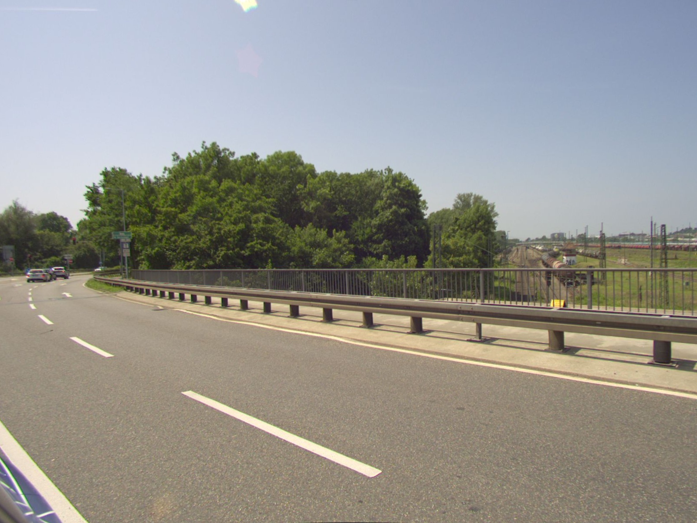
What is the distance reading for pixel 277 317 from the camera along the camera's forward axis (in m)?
10.9

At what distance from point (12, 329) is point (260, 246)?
26869 millimetres

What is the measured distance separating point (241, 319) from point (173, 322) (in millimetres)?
1694

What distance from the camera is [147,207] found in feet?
136

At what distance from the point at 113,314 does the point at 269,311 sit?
16.3 feet

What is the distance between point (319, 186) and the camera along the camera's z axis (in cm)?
5922

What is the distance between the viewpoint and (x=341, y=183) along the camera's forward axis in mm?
68979

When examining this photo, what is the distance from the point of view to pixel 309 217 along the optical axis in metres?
63.6

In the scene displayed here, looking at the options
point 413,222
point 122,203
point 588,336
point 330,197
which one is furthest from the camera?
point 413,222

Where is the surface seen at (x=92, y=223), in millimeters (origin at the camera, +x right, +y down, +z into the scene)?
(-26614, -3803, 45518)

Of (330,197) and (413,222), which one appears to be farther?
(413,222)

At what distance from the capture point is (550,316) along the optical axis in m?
6.33

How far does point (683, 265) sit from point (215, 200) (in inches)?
1501

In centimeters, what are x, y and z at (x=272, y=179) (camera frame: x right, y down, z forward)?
(-1180, -1242, 6823)

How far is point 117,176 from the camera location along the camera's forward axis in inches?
2101

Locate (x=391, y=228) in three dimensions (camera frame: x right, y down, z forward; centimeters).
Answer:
(666, -498, 6627)

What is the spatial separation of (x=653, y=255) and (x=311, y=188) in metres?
40.5

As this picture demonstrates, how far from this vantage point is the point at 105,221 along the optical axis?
152ft

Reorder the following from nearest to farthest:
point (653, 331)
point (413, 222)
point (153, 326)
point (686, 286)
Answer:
1. point (653, 331)
2. point (686, 286)
3. point (153, 326)
4. point (413, 222)

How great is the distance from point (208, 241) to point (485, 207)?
55360mm

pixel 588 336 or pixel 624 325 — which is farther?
pixel 588 336

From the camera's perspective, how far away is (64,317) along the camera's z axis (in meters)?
12.5

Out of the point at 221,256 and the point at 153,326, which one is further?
the point at 221,256
